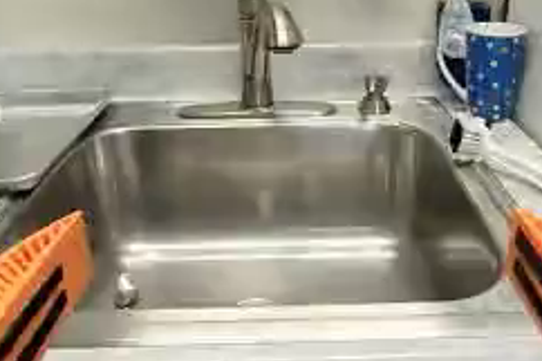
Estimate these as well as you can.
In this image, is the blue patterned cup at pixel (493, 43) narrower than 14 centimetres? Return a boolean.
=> True
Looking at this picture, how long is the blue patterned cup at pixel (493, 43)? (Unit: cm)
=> 14.6 centimetres.
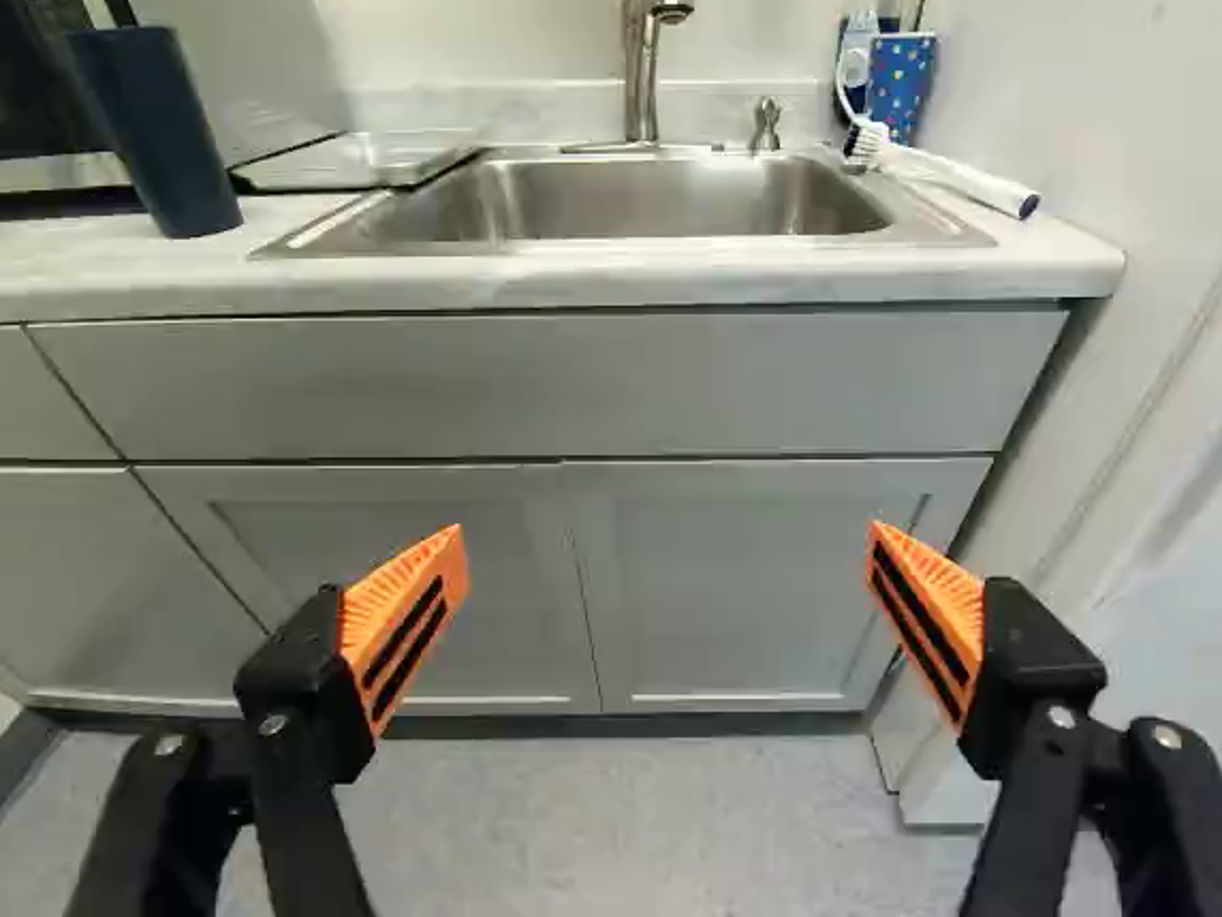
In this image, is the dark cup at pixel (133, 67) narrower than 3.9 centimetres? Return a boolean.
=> False
